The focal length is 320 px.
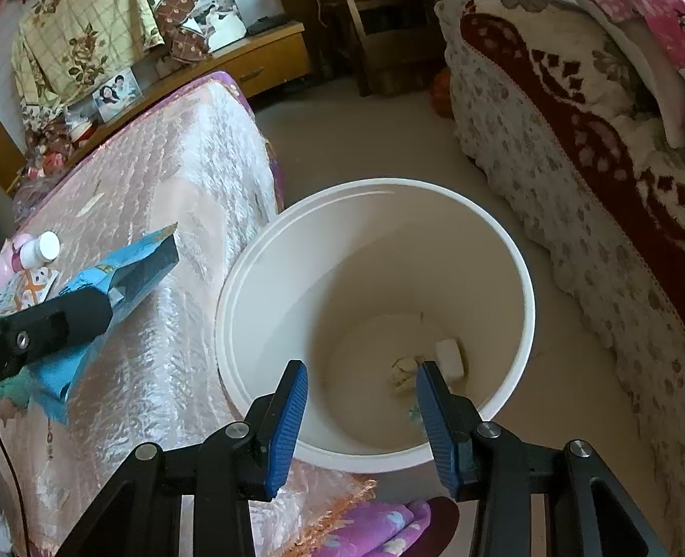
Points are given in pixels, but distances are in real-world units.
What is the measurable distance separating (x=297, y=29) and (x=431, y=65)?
0.595m

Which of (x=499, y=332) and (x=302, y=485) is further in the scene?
(x=499, y=332)

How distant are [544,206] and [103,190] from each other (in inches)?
29.35

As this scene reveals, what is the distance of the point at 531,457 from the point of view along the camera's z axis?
0.061 meters

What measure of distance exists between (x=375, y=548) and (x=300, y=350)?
0.262 m

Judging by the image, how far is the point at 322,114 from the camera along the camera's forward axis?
4.066 feet

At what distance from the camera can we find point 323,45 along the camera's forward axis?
1.301 meters

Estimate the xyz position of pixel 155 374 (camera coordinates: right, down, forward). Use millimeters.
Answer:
(-109, 54, 153)

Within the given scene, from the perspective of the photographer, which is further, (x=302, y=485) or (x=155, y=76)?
(x=155, y=76)

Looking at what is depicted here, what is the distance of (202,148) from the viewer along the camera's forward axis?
342 mm

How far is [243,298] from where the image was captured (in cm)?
28.9

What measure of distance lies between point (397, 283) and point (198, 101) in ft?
1.486

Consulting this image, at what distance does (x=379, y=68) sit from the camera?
1.069 metres

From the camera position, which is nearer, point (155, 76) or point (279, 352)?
point (279, 352)

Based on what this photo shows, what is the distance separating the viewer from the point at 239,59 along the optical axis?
3.552 feet

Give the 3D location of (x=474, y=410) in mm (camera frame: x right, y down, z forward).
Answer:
(39, 39, 82)

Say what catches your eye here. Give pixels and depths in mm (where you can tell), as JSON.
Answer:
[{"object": "patterned sofa", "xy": [610, 244], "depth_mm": 320}, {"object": "white block", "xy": [449, 355], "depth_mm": 412}, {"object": "pink quilted bed", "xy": [164, 214], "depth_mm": 242}, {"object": "white-capped bottle", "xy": [39, 250]}, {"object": "white bucket", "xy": [246, 280], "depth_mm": 294}]

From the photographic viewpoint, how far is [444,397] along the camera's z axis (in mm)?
89
